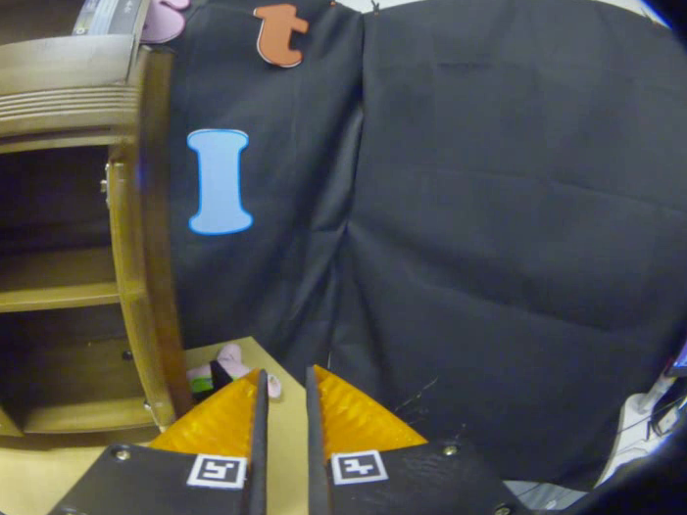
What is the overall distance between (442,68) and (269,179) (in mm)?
622

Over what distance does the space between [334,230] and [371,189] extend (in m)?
0.182

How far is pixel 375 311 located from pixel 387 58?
35.23 inches

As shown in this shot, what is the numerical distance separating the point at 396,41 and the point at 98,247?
1070 millimetres

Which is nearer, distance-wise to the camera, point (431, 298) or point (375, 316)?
point (431, 298)

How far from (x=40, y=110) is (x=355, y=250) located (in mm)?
854

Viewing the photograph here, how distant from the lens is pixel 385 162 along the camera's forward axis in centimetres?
85.4

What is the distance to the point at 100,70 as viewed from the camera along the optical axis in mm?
197

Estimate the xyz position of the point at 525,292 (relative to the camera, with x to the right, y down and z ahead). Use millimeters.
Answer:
(427, 94, 645)

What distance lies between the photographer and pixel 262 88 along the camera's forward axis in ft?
2.332

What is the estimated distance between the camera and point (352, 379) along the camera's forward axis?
1039 mm

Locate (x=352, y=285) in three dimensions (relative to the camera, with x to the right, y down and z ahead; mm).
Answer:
(30, 100, 999)

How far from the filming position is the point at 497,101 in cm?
64.9

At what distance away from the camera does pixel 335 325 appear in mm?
1053

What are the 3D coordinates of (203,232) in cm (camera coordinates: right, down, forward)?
(-33.9, -6.8, 71.2)

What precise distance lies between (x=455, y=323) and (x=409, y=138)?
56.3 centimetres

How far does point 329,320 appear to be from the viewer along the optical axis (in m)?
1.035

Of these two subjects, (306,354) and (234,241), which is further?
(306,354)

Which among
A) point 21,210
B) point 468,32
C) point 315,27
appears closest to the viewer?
point 21,210

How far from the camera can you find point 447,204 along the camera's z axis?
758mm

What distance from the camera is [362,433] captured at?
90 mm

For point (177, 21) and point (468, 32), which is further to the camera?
point (468, 32)

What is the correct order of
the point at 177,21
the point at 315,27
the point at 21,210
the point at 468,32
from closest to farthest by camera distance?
the point at 21,210, the point at 177,21, the point at 468,32, the point at 315,27
